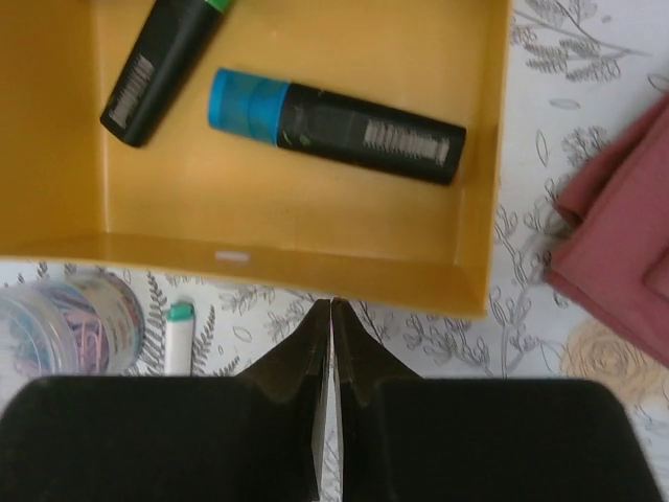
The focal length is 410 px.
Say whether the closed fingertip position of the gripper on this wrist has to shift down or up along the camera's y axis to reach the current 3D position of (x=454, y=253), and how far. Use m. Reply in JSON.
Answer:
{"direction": "up", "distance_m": 0.020}

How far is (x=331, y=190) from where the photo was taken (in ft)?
0.607

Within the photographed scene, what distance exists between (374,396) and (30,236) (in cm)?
19.1

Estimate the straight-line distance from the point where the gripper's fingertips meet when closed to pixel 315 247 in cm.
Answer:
4.7

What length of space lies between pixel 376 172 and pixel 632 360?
0.432 feet

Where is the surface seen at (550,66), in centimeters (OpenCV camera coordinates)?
(8.6, -7.5, 16.1)

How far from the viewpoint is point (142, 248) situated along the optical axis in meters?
0.170

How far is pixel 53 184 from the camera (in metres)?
0.179

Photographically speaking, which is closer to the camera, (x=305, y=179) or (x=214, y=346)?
(x=305, y=179)

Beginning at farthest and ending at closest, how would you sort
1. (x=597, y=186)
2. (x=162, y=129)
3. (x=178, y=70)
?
1. (x=162, y=129)
2. (x=178, y=70)
3. (x=597, y=186)

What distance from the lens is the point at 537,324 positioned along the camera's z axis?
0.569ft

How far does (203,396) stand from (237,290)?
17.2 cm

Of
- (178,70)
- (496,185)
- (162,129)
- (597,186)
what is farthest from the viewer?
(162,129)

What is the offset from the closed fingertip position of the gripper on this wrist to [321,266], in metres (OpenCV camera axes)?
(-0.004, -0.015, 0.012)

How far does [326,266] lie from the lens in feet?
0.532

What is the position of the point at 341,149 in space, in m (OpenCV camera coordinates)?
(0.003, -0.043, 0.166)

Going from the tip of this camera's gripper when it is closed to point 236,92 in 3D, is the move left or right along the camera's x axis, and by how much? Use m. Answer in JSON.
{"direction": "left", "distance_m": 0.039}

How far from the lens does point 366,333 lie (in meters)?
0.109

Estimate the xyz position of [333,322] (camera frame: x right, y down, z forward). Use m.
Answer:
(0.000, 0.019, 0.118)

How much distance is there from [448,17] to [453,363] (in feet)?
0.477

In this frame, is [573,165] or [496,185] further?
[573,165]

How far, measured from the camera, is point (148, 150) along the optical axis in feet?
0.663

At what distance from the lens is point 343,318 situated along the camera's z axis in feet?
0.394

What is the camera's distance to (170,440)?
0.031m

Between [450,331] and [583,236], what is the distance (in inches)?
2.59

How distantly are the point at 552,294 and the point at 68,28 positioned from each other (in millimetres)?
241

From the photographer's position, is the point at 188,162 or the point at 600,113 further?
the point at 188,162
